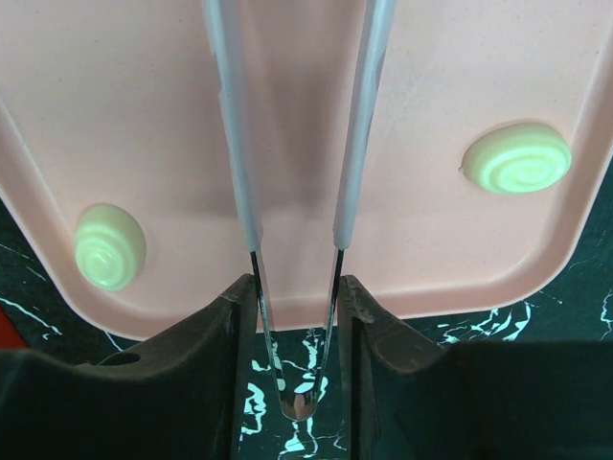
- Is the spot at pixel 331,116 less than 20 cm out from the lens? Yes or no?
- yes
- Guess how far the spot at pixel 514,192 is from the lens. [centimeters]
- I'd say 15.6 cm.
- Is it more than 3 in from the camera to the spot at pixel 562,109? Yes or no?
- yes
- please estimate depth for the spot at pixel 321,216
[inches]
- That's 6.8 in.
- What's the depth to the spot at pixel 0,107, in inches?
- The spot at pixel 0,107 sits about 5.5 in away.
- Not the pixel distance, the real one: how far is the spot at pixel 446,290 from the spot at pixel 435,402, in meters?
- Close to 0.166 m.
